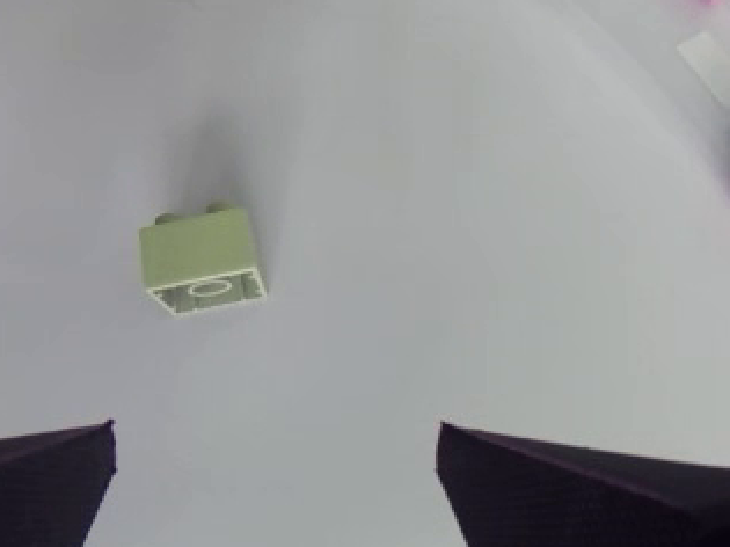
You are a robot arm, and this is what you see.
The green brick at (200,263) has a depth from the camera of 13.9 centimetres.
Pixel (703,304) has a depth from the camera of 17.9 centimetres.
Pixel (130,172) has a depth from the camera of 17.6 centimetres.
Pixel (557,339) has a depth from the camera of 17.0 centimetres.
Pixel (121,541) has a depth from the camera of 14.0 centimetres.
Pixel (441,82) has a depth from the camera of 19.7 centimetres.
